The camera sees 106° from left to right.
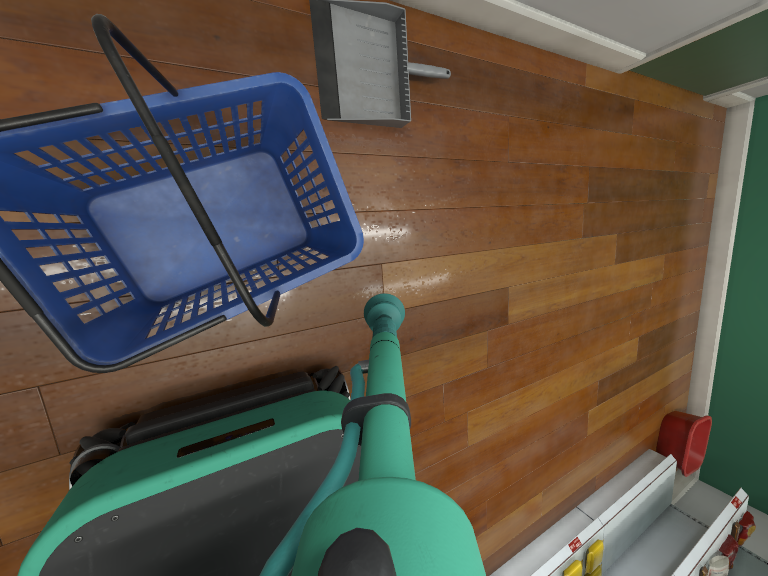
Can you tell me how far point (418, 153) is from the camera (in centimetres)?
80.2

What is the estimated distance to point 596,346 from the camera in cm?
136.5

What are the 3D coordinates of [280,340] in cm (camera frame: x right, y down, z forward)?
(-25.0, 12.7, 70.0)

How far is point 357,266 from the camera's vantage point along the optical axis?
2.513ft

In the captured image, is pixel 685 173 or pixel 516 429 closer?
pixel 516 429

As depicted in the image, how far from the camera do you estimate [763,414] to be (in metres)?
1.724

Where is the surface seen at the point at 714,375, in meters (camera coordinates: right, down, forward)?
(2.152, 0.570, 1.884)

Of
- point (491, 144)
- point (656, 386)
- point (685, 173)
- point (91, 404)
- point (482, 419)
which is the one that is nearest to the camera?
point (91, 404)

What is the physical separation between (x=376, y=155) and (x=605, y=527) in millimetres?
1929

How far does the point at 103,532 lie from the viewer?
375 millimetres

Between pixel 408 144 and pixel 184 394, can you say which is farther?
pixel 408 144

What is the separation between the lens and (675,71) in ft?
3.987

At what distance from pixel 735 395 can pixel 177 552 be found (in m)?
2.880

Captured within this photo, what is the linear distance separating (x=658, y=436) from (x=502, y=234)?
1.968 m

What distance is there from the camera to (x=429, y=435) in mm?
961

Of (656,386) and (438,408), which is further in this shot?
(656,386)

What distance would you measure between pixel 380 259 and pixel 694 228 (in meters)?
2.042

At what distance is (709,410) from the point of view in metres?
1.930

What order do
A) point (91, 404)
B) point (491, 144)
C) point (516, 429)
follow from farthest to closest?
point (516, 429) > point (491, 144) > point (91, 404)

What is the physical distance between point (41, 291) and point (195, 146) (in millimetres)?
301

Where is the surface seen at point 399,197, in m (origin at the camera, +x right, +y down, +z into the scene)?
(0.043, -0.248, 0.794)

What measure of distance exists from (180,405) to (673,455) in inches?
103.12

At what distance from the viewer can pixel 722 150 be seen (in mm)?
1703
